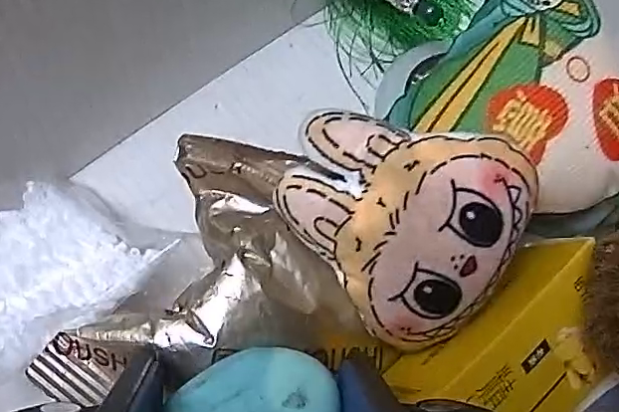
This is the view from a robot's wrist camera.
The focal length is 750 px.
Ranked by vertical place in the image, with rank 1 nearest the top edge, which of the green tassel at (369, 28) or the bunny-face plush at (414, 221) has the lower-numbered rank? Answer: the green tassel
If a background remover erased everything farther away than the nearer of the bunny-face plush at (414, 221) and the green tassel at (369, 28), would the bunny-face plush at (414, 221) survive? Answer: yes
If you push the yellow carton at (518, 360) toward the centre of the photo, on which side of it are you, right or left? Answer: right
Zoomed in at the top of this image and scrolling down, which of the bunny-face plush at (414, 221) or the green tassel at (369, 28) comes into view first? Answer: the green tassel
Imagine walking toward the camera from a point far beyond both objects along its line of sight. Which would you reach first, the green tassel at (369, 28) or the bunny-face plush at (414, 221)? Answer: the green tassel
